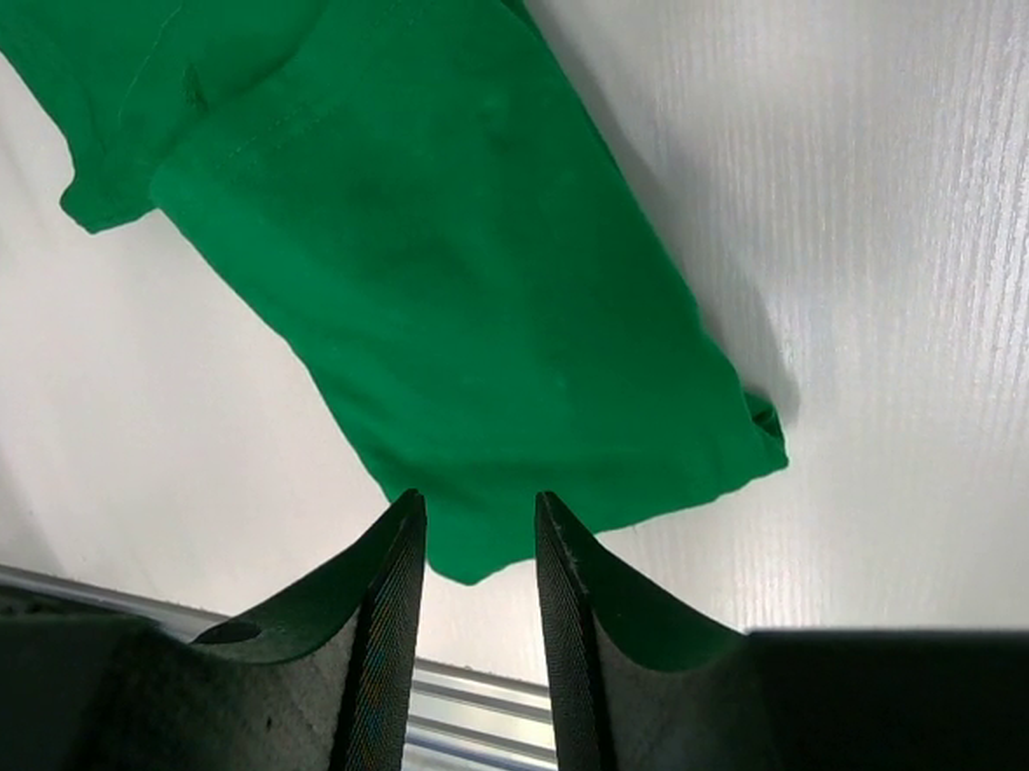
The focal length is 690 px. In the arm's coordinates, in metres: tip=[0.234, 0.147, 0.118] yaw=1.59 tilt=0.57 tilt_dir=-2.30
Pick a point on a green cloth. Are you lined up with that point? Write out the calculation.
Green cloth: at (391, 170)
Going straight down, the gripper lands at: (581, 374)
Gap right in the picture ≈ -0.062 m
Gap up in the picture ≈ 0.054 m
Picture right, in the arm's axes = (cos(yaw), sin(yaw)) = (cos(1.59), sin(1.59)) = (-0.019, 1.000)
Picture up, in the arm's axes = (-sin(yaw), cos(yaw)) = (-1.000, -0.019)
Move = gap right × picture right + gap up × picture up = -0.062 × (-0.019, 1.000) + 0.054 × (-1.000, -0.019) = (-0.053, -0.063) m
Goal = tip + move = (0.234, 0.147) + (-0.053, -0.063) = (0.181, 0.084) m
Distance to move = √((-0.053)² + (-0.063)²) = 0.082 m
Lined up (within 0.02 m)? 0.082 ≥ 0.02, so no
